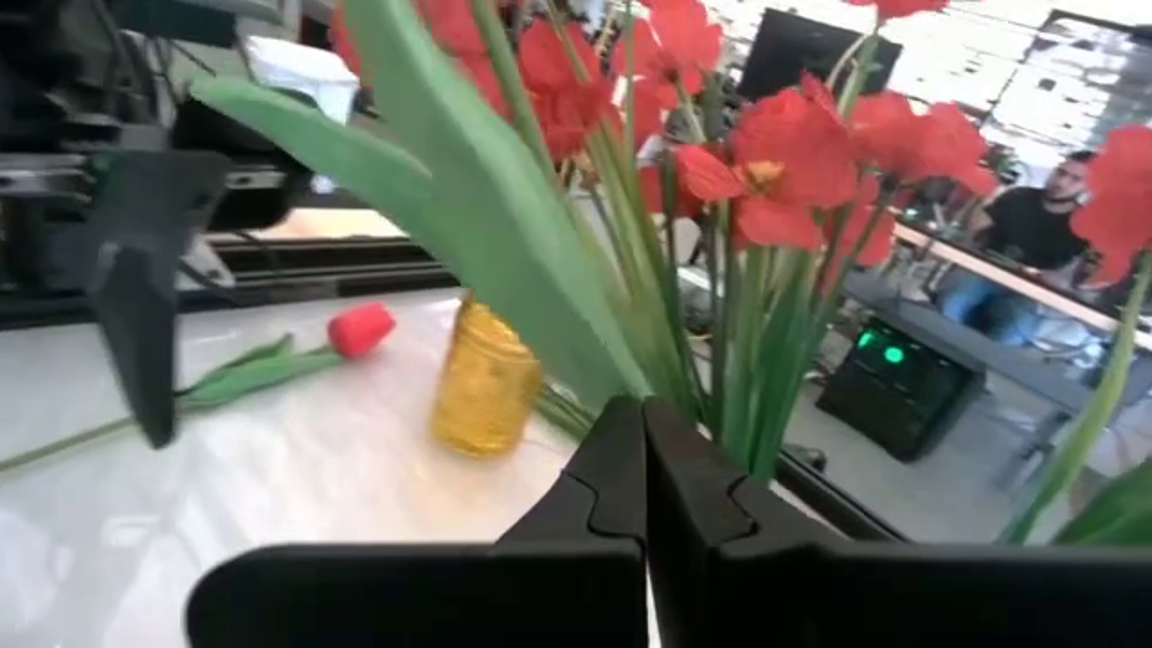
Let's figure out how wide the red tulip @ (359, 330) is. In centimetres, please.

about 3.3 centimetres

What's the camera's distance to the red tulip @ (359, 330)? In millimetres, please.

about 405 millimetres

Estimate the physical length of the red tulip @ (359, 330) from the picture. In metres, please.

about 0.046 metres

